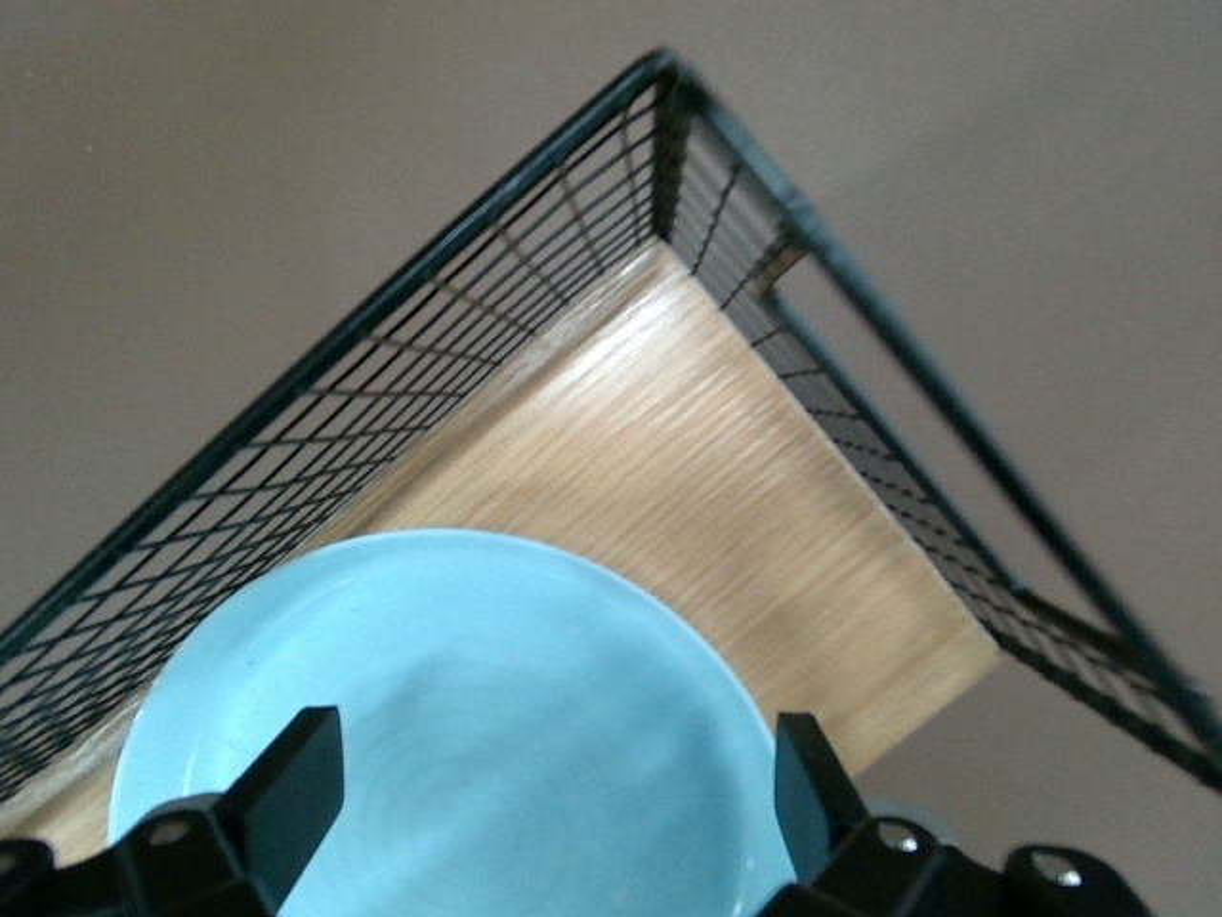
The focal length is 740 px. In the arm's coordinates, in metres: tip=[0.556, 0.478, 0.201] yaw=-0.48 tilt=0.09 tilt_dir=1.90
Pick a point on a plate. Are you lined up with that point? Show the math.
Plate: pixel (558, 753)
Spot straight below the gripper: (584, 673)
Gap right in the picture ≈ -0.008 m
Gap up in the picture ≈ -0.023 m
Picture right, in the arm's axes = (cos(yaw), sin(yaw)) = (cos(-0.48), sin(-0.48)) = (0.887, -0.462)
Picture up, in the arm's axes = (-sin(yaw), cos(yaw)) = (0.462, 0.887)
Move = gap right · picture right + gap up · picture up = -0.008 · (0.887, -0.462) + (-0.023) · (0.462, 0.887) = (-0.018, -0.017) m
New position = tip + move = (0.556, 0.478) + (-0.018, -0.017) = (0.538, 0.461) m
Length of the move = √((-0.018)² + (-0.017)²) = 0.025 m
Lined up (within 0.02 m)? 0.025 ≥ 0.02, so no
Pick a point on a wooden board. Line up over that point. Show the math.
Wooden board: pixel (638, 444)
Spot straight below the gripper: (584, 673)
Gap right in the picture ≈ 0.015 m
Gap up in the picture ≈ 0.062 m
Picture right, in the arm's axes = (cos(yaw), sin(yaw)) = (cos(-0.48), sin(-0.48)) = (0.887, -0.462)
Picture up, in the arm's axes = (-sin(yaw), cos(yaw)) = (0.462, 0.887)
Move = gap right · picture right + gap up · picture up = 0.015 · (0.887, -0.462) + 0.062 · (0.462, 0.887) = (0.042, 0.048) m
New position = tip + move = (0.556, 0.478) + (0.042, 0.048) = (0.598, 0.526) m
Length of the move = √(0.042² + 0.048²) = 0.064 m
Lined up already (within 0.02 m)? 0.064 ≥ 0.02, so no
